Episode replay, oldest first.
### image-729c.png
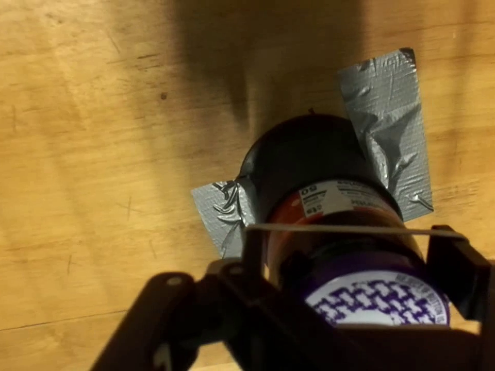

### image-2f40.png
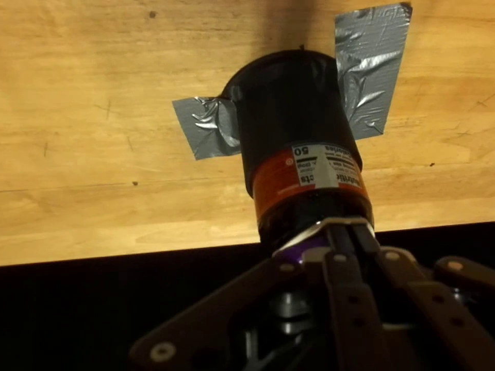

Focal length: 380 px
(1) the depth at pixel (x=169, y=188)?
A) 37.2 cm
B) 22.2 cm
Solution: A) 37.2 cm
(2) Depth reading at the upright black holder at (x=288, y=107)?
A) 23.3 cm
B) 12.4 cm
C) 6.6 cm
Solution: A) 23.3 cm
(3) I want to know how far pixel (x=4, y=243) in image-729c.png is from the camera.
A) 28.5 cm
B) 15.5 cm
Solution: A) 28.5 cm
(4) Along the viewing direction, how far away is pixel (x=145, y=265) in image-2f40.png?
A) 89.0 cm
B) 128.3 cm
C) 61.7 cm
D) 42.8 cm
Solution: C) 61.7 cm
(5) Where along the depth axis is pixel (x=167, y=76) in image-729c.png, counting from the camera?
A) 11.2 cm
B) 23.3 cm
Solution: B) 23.3 cm
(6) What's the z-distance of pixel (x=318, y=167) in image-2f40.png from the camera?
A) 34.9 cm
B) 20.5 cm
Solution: B) 20.5 cm
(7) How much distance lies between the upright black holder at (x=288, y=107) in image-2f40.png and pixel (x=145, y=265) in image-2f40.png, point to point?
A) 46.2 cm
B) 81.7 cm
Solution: A) 46.2 cm
